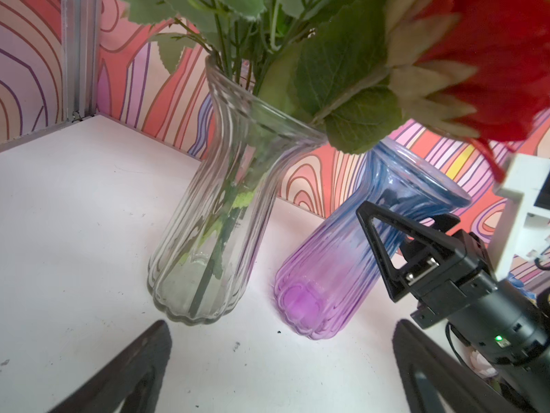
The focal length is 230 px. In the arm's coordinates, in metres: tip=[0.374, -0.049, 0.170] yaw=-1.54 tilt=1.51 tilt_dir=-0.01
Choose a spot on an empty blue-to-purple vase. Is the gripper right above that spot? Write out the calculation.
Empty blue-to-purple vase: at (327, 286)
Where the gripper would land: below the image
Offset right in the image ~ 0.098 m
Offset up in the image ~ 0.115 m
Image right, in the arm's axes = (cos(yaw), sin(yaw)) = (cos(-1.54), sin(-1.54)) = (0.031, -1.000)
Image up, in the arm's axes = (-sin(yaw), cos(yaw)) = (1.000, 0.031)
Move = offset right * image right + offset up * image up = 0.098 * (0.031, -1.000) + 0.115 * (1.000, 0.031) = (0.118, -0.094) m
Goal = tip + move = (0.374, -0.049) + (0.118, -0.094) = (0.492, -0.143) m
Distance to move = sqrt(0.118**2 + (-0.094)**2) = 0.151 m
Lined up (within 0.02 m)? 0.151 >= 0.02, so no
